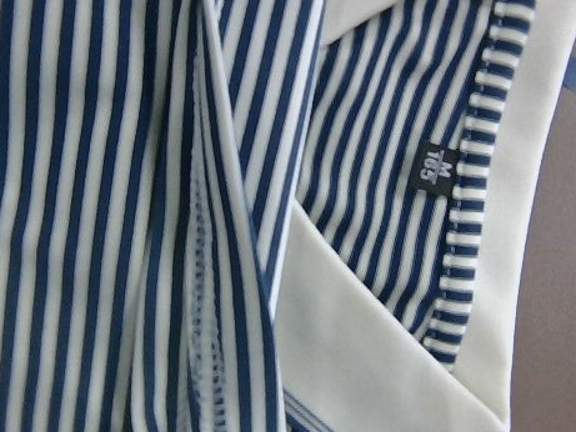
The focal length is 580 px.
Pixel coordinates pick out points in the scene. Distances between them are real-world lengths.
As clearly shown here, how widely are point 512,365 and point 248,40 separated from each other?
5.38 inches

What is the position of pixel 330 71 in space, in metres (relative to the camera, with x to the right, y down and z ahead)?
(0.012, -0.040, 0.157)

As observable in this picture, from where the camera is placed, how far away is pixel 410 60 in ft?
0.536

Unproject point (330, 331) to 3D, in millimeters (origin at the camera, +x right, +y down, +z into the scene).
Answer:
(12, 32, 159)

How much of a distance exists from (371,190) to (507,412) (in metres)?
0.080

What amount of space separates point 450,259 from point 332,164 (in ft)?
0.147

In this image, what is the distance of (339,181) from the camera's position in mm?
161

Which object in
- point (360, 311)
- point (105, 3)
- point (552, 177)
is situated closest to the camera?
point (105, 3)

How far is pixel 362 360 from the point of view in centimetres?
16.1

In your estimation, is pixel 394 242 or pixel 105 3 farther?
pixel 394 242

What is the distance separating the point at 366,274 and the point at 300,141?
0.045m

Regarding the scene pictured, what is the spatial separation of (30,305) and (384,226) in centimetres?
9.4

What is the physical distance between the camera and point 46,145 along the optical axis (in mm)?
132

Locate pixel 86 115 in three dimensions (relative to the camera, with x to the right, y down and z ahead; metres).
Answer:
(-0.047, -0.024, 0.134)

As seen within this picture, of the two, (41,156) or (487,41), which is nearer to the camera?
(41,156)

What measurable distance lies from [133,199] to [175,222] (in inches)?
0.46

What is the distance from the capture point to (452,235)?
0.555ft

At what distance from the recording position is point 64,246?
13.6cm

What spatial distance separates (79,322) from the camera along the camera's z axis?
0.139 metres

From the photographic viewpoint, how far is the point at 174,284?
14.3 centimetres

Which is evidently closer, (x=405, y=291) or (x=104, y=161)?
(x=104, y=161)

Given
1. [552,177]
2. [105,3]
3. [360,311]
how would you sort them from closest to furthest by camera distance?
[105,3], [360,311], [552,177]

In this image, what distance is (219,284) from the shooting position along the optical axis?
0.459 ft
